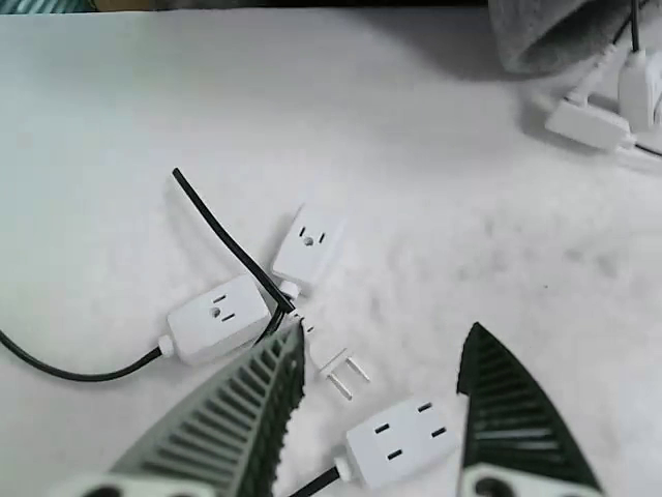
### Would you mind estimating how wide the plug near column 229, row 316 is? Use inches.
1.2 inches

